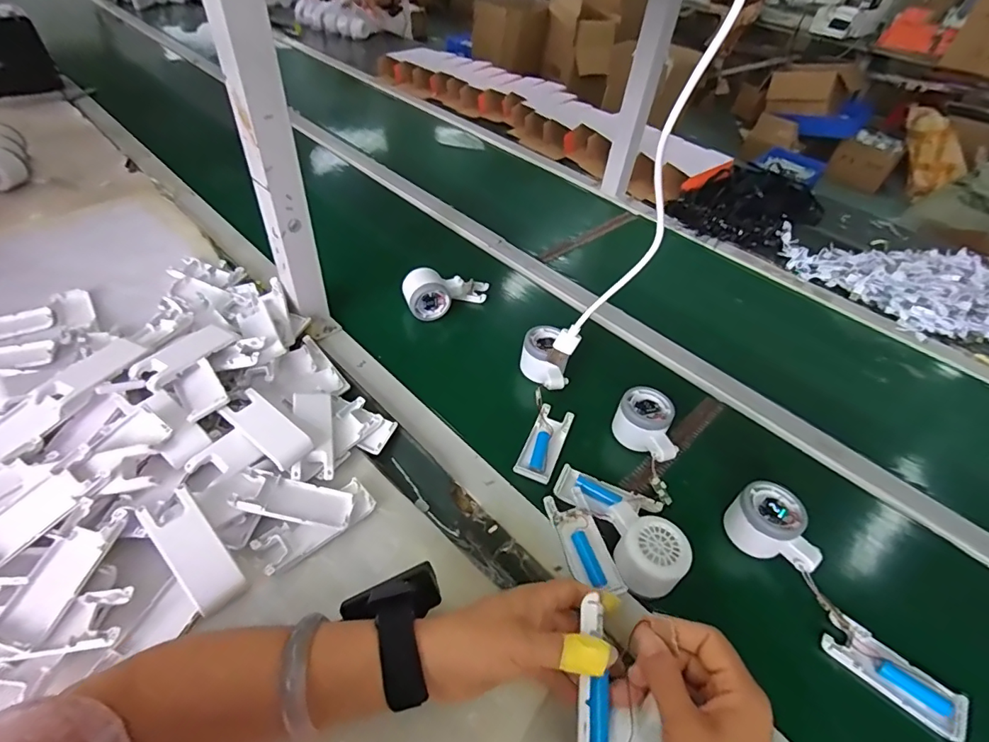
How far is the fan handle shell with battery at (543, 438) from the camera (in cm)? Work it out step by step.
Edges: (569, 411), (539, 483)
Physical size ~ 8.7 cm
Size in the image = sqrt((569 - 539)**2 + (483 - 411)**2) = 78 px
Focal length ~ 480 px
Depth = focal length * physical size / size in the image = 480 * 8.7 / 78 = 53.5 cm
